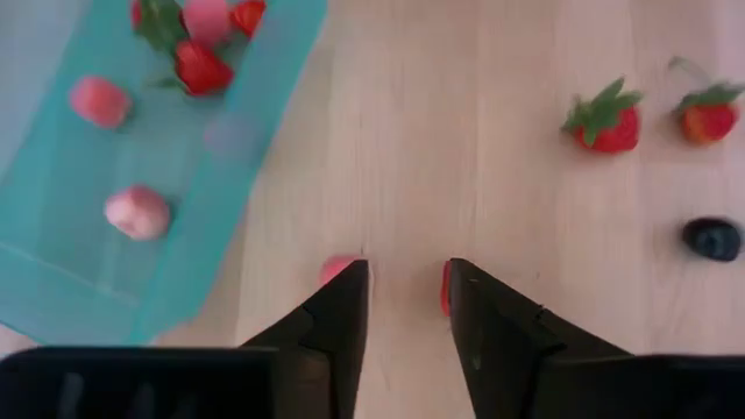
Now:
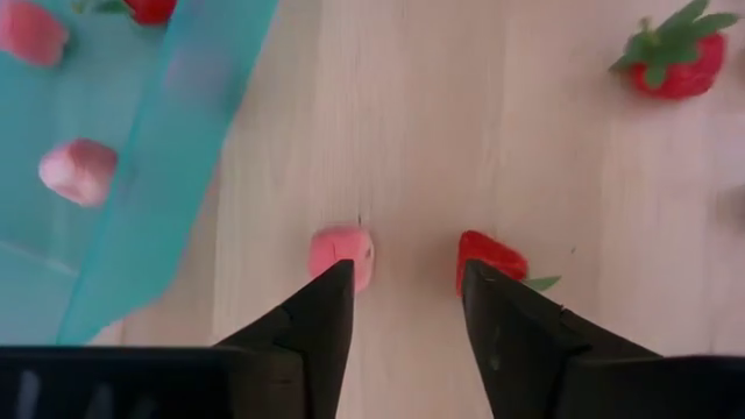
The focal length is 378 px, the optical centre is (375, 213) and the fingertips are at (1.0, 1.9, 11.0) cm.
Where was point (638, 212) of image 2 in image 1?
[588, 244]
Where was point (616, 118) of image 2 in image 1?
[567, 168]
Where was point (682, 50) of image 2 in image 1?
[607, 119]
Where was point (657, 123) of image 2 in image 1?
[598, 172]
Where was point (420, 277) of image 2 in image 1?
[412, 299]
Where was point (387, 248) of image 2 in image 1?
[384, 274]
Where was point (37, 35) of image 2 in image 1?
[106, 103]
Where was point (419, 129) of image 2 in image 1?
[410, 178]
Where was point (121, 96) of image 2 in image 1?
[171, 151]
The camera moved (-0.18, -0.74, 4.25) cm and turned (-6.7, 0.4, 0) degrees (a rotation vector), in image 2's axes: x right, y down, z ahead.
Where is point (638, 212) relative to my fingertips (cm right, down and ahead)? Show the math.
Same point in image 1: (588, 244)
Lens distortion: small
Corrected for the turn = (588, 244) rotated by (6.7, -0.4, 0) degrees = (584, 200)
Parallax in x = 584 − 638 = -54 px
Pixels from centre = 584 − 375 = 209 px
Depth = (focal length × move right − pixels from centre × move ahead) ÷ parallax = (378 × (-0.18) − 209 × 4.25) ÷ (-54) = (-68.04 − 888.25) ÷ (-54) = -956.29 ÷ (-54) = 17.7 cm
Right of the camera ≈ 12.5 cm
Down from the camera ≈ 0.0 cm
From the fingertips = (right, down, depth) − fingertips = (12.5, 0.0, 17.7) − (1.0, 1.9, 11.0) = (11.5, -1.9, 6.7) cm
Between the fingers? no
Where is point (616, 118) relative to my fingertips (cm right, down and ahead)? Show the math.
Same point in image 1: (567, 168)
Lens distortion: small
Corrected for the turn = (567, 168) rotated by (6.7, -0.4, 0) degrees = (568, 123)
Parallax in x = 568 − 616 = -48 px
Pixels from centre = 568 − 375 = 193 px
Depth = (focal length × move right − pixels from centre × move ahead) ÷ parallax = (378 × (-0.18) − 193 × 4.25) ÷ (-48) = (-68.04 − 820.25) ÷ (-48) = -888.29 ÷ (-48) = 18.5 cm
Right of the camera = (x − centre x) × depth ÷ focal length = (616 − 375) × 18.5 ÷ 378 = 11.8 cm
Down from the camera = (y − centre y) × depth ÷ focal length = (118 − 213) × 18.5 ÷ 378 = -4.6 cm
From the fingertips = (right, down, depth) − fingertips = (11.8, -4.6, 18.5) − (1.0, 1.9, 11.0) = (10.8, -6.5, 7.5) cm
Between the fingers? no
